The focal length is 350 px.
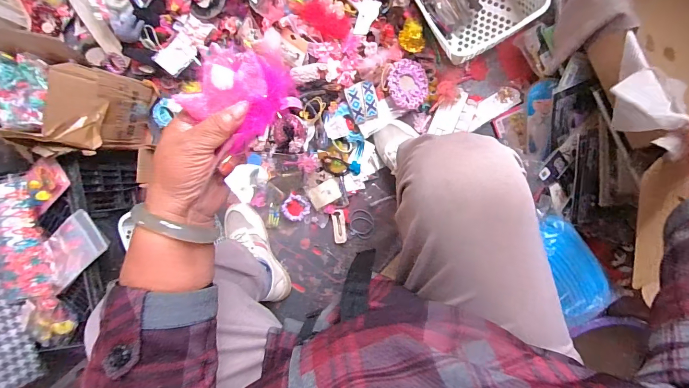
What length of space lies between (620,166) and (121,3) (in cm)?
103.3

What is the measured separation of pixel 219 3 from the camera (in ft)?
2.480

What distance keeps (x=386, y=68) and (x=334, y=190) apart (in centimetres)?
27.5

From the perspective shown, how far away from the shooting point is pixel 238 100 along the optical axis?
29.7 cm

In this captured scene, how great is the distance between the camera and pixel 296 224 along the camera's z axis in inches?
31.88

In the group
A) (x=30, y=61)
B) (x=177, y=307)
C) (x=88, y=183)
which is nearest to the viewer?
(x=177, y=307)

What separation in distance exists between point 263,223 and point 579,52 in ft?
2.284

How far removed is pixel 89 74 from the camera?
626 mm

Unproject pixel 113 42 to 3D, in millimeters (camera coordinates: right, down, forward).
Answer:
(-532, -351, 797)

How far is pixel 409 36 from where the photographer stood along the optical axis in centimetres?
68.6

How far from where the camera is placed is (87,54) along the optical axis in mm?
826

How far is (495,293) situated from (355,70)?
21.08 inches

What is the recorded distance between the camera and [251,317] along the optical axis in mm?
437

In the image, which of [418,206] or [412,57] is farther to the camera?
[412,57]

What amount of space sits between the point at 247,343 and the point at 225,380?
46 mm

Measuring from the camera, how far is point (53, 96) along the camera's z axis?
1.954 ft

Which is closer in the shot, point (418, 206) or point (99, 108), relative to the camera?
point (418, 206)

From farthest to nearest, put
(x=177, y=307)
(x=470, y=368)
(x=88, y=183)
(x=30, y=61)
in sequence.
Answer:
(x=88, y=183), (x=30, y=61), (x=177, y=307), (x=470, y=368)

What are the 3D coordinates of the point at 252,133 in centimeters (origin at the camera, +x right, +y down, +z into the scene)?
(-7.9, -5.2, 29.7)

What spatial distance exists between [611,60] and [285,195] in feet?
2.082

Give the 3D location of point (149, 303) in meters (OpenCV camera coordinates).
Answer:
(-0.160, 0.090, 0.285)

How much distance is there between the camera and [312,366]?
0.251 meters

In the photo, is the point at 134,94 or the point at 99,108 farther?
the point at 134,94
